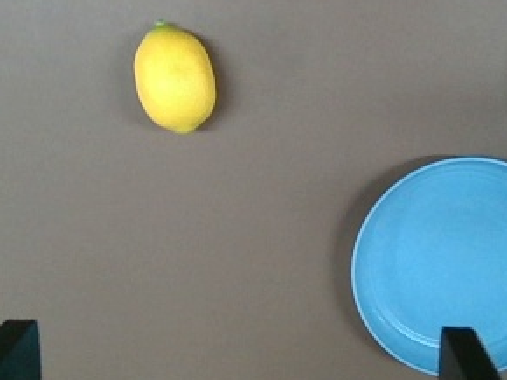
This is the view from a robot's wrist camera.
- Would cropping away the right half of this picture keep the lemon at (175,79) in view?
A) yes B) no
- A) yes
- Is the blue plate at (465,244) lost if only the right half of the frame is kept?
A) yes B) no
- B) no
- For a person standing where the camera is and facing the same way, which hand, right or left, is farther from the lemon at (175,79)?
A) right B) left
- A) right
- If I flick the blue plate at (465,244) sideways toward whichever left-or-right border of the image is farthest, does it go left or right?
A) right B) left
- B) left
